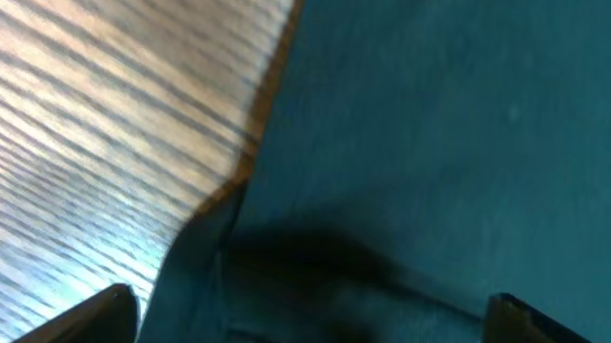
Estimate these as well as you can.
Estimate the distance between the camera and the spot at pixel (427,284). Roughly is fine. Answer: The estimated depth of the spot at pixel (427,284) from the camera is 5 in.
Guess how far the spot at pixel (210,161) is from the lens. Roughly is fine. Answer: The distance between the lens and the spot at pixel (210,161) is 5 in.
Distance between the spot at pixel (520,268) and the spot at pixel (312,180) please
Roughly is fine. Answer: The 3D distance between the spot at pixel (520,268) and the spot at pixel (312,180) comes to 3 in.
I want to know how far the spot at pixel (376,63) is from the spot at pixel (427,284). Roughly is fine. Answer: Taking depth into account, the spot at pixel (376,63) and the spot at pixel (427,284) are 3 in apart.
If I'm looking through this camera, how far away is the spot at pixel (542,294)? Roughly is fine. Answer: The spot at pixel (542,294) lies at roughly 6 in from the camera.
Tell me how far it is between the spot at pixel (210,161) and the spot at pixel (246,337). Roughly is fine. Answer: Going straight from the spot at pixel (210,161) to the spot at pixel (246,337) covers 2 in.
